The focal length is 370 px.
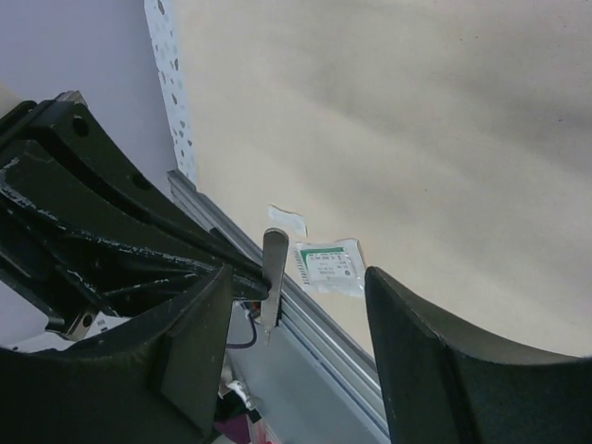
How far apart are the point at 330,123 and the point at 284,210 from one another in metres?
0.138

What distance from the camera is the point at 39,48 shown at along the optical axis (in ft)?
1.757

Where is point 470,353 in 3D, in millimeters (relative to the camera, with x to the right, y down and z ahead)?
(30, 23, 63)

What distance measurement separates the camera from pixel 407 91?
22.7cm

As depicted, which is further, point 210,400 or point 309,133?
point 309,133

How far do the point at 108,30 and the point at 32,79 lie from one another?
0.433 feet

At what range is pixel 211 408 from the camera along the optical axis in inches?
4.40

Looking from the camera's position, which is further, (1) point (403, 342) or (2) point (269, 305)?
(2) point (269, 305)

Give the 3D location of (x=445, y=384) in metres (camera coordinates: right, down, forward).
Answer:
(0.027, 0.029, 0.066)

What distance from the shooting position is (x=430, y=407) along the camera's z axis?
0.241 ft

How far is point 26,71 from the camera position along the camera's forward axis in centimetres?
54.0

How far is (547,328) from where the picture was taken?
20.5 centimetres

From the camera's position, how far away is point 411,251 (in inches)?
10.76

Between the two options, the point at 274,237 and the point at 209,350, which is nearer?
the point at 209,350

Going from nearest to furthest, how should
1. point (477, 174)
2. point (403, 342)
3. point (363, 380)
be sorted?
point (403, 342)
point (477, 174)
point (363, 380)

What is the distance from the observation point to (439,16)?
194 mm

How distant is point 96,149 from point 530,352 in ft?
0.546

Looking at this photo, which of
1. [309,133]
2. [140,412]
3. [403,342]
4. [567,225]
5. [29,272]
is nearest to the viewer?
[140,412]

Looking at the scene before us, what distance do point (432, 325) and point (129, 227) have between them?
12.8 cm

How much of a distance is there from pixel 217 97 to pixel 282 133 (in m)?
0.138

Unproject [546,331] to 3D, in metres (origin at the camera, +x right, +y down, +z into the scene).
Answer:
(0.143, 0.063, 0.207)

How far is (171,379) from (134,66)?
656 millimetres

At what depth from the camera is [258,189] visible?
448 mm
